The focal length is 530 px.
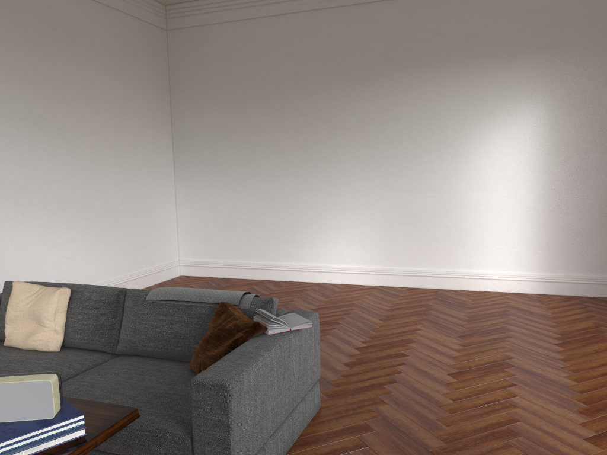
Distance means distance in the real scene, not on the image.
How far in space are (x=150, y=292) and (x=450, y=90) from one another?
4644 millimetres

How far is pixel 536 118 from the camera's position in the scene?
6167mm

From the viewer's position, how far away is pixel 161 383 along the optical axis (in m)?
2.93

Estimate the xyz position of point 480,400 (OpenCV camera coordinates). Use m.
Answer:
(1.18, 1.08, 3.50)

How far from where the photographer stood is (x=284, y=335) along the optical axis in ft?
9.54

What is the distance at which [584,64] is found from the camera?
5.93m

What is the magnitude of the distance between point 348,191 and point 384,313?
6.61ft

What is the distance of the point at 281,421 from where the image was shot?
9.26 ft

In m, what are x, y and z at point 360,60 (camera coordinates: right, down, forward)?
(0.74, -2.30, 6.79)

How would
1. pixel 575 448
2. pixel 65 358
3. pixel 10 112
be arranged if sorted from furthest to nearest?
pixel 10 112
pixel 65 358
pixel 575 448

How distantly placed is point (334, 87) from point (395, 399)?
460 centimetres

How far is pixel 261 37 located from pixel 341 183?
2.30 metres

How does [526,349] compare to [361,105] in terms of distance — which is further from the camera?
[361,105]

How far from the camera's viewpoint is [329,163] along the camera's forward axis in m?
7.11

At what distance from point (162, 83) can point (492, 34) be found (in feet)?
14.8

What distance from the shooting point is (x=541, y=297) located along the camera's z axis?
6.21m

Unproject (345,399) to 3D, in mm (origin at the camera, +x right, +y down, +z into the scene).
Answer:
(287, 1090, 3564)

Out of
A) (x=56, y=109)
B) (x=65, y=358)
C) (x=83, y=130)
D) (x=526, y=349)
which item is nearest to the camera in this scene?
(x=65, y=358)

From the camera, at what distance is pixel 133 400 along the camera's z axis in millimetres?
2707

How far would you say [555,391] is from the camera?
142 inches

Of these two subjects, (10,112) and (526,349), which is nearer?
(526,349)

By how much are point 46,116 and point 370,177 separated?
12.8ft

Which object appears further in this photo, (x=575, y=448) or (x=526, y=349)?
(x=526, y=349)
